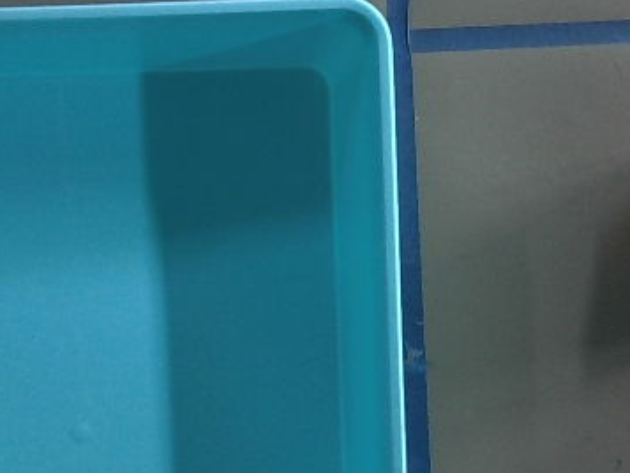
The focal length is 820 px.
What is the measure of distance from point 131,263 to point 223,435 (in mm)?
82

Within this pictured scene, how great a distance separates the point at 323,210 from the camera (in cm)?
34.6

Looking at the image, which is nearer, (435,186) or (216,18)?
(216,18)

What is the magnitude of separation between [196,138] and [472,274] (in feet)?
0.429

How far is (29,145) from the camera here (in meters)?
0.335

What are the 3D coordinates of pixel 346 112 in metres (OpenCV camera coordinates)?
(0.012, -0.049, 0.321)

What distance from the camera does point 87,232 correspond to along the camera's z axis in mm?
340

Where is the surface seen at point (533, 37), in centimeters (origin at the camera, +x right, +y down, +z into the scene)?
(9.3, -8.4, 34.7)

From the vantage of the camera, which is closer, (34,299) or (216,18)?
(216,18)

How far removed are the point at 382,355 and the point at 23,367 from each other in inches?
6.45

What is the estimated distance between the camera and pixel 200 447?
0.353 meters

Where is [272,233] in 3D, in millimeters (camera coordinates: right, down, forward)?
(-18, -1, 346)

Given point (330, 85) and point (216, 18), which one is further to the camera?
point (330, 85)

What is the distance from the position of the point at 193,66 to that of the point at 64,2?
0.062 meters

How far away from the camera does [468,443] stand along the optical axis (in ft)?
1.190

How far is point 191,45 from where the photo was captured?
28.5 cm

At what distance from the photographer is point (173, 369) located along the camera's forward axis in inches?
13.73

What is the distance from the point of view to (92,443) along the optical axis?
35.0 centimetres

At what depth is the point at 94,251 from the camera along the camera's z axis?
0.341 meters

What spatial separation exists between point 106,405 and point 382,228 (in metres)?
0.160

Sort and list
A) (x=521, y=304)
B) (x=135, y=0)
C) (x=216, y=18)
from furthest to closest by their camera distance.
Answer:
1. (x=521, y=304)
2. (x=135, y=0)
3. (x=216, y=18)

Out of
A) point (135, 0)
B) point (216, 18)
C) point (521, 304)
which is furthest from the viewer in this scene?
point (521, 304)

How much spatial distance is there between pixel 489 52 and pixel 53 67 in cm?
18.0
